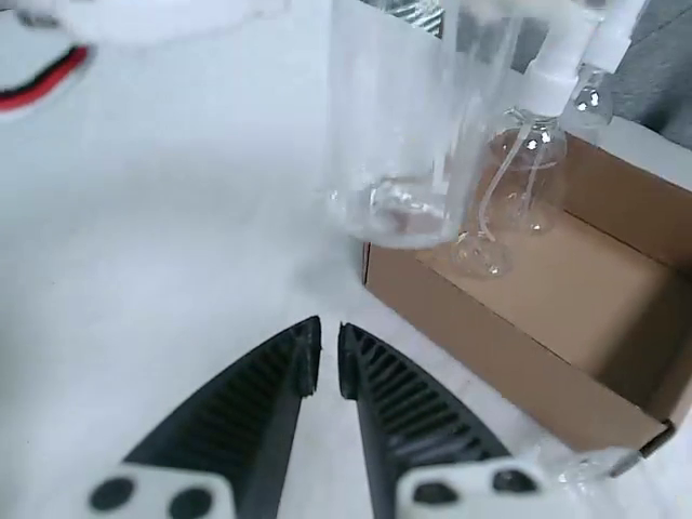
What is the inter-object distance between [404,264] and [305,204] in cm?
10.1

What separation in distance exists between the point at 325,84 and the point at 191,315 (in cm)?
27.1

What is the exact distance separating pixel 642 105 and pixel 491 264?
0.231 m

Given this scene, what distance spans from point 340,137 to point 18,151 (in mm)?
232

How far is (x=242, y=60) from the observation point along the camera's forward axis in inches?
18.29

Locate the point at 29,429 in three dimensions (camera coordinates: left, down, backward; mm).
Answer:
(145, 76, -217)

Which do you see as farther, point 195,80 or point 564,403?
point 195,80

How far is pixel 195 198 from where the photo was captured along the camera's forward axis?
32.8 cm

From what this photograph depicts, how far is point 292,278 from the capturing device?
28.6 cm

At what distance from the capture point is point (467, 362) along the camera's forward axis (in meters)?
0.265

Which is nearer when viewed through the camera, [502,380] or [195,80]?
[502,380]

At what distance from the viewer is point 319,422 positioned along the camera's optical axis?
0.229 meters

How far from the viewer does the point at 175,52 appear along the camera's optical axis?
0.462m

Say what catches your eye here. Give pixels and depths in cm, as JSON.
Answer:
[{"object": "box wall", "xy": [486, 335], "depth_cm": 24.4}]

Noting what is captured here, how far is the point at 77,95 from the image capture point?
400mm

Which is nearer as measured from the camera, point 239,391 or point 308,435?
point 239,391

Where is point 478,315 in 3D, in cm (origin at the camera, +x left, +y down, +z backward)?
(-6.0, 2.7, -24.0)

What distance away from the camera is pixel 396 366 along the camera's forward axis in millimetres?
112
